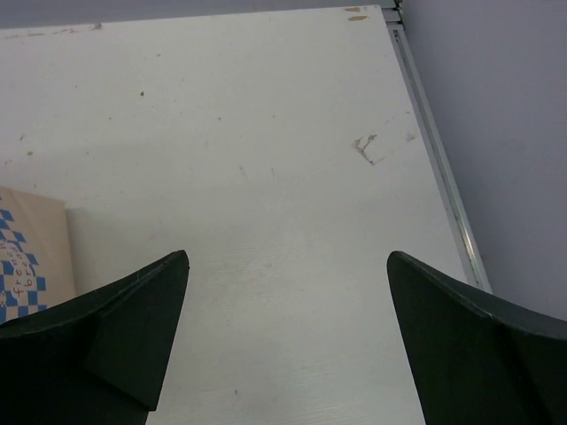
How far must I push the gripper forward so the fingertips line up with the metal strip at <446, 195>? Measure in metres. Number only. 0.256
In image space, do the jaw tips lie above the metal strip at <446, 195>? no
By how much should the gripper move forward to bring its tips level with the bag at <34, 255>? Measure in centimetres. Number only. 9.3
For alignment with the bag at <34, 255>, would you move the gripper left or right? left
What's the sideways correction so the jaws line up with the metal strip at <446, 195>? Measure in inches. right by 8.7
